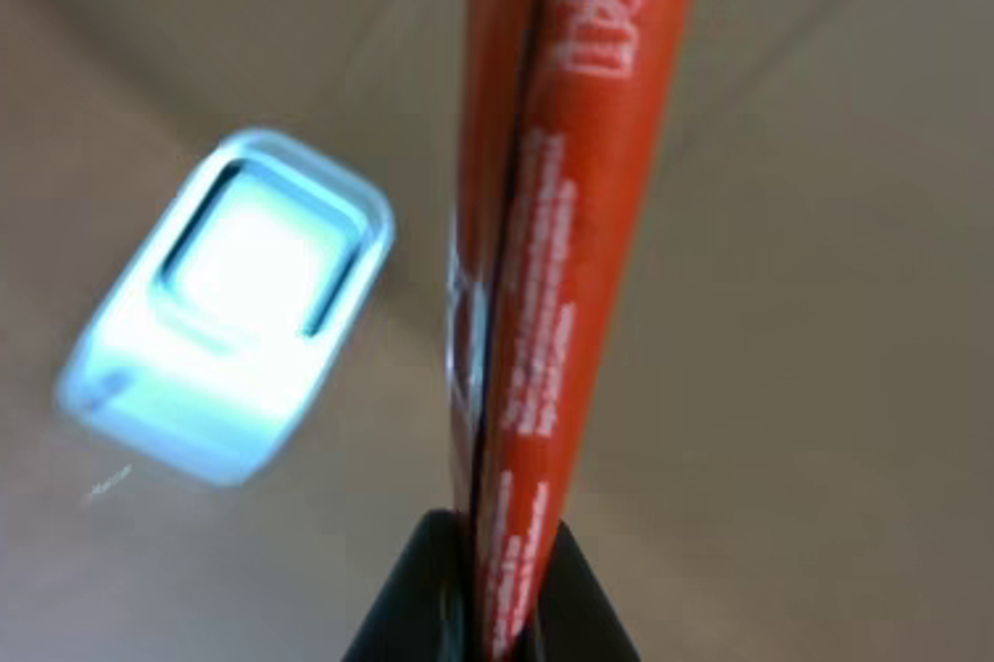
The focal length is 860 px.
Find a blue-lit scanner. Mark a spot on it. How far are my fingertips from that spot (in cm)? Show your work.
Where the fingertips would meet: pixel (504, 560), depth ~ 9.5 cm
Blue-lit scanner: pixel (212, 338), depth ~ 34.9 cm
Ahead = object depth - fingertip depth = 34.9 - 9.5 = 25.4 cm
Right of the fingertips ~ -12.0 cm
Down from the fingertips ~ 0.3 cm
Distance = sqrt(ahead**2 + right**2 + down**2) = sqrt(25.4**2 + (-12.0)**2 + 0.3**2) = 28.1 cm
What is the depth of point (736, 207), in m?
0.38
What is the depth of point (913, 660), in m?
0.49
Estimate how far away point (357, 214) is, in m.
0.39
